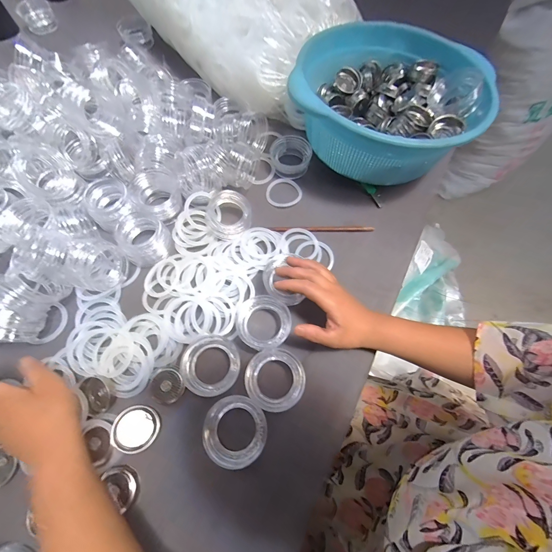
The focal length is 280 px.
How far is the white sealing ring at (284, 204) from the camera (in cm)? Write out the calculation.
Edges: (265, 193), (302, 193)
Real size: about 6.1 cm
Size in pixels = 302 - 265 = 37 px
Depth = focal length * real size / size in pixels = 280 * 6.1 / 37 = 46.2 cm
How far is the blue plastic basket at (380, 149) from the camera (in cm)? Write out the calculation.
Edges: (289, 98), (498, 98)
Real size: about 33.5 cm
Size in pixels = 498 - 289 = 209 px
Depth = focal length * real size / size in pixels = 280 * 33.5 / 209 = 44.9 cm
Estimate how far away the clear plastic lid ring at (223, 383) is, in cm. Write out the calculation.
Edges: (179, 366), (240, 366)
Real size: about 7.5 cm
Size in pixels = 240 - 179 = 61 px
Depth = focal length * real size / size in pixels = 280 * 7.5 / 61 = 34.4 cm
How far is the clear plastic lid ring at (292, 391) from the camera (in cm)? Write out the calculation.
Edges: (275, 348), (275, 412)
Real size: about 7.9 cm
Size in pixels = 412 - 348 = 64 px
Depth = focal length * real size / size in pixels = 280 * 7.9 / 64 = 34.6 cm
